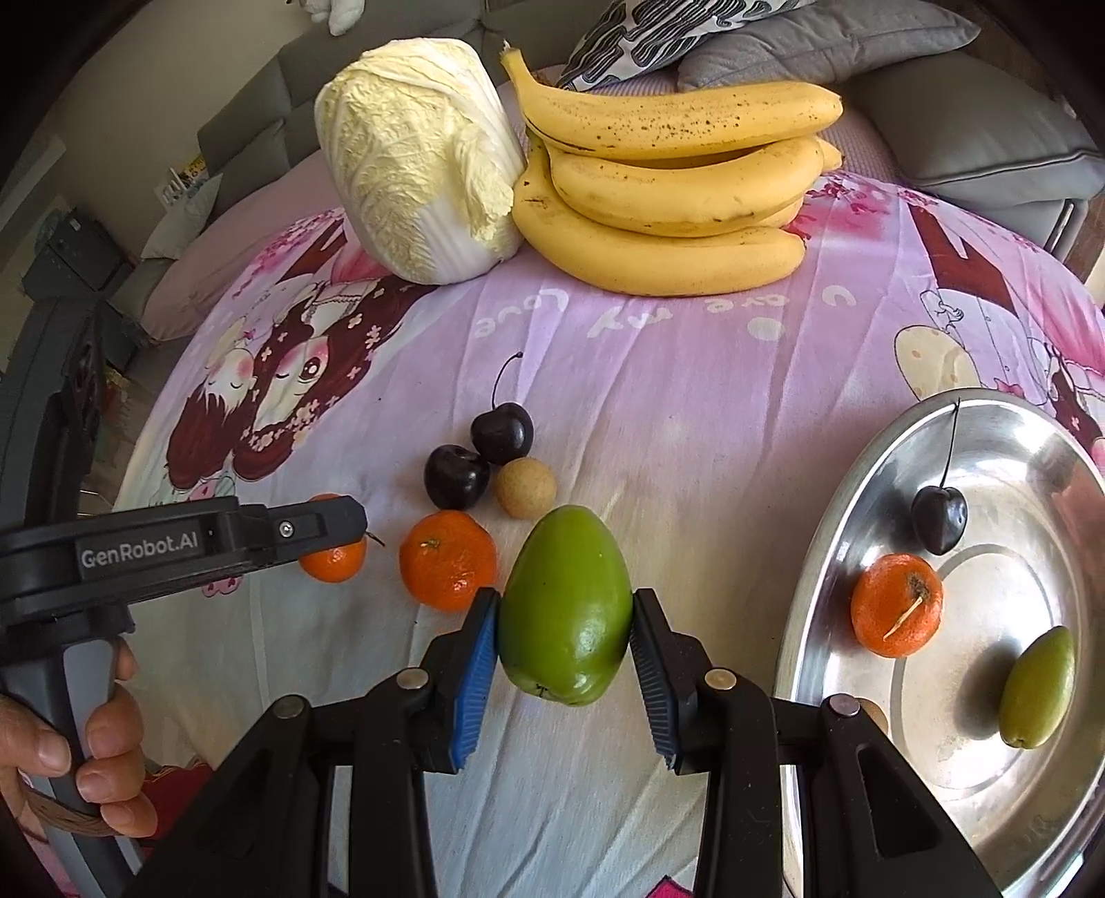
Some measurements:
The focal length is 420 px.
Reading the picture as a north-up map, is the longan further north than the napa cabbage?
=> no
If the items were listed from top to bottom as they appear in the image, would the napa cabbage come before the loose tangerine at (447, 570)?
=> yes
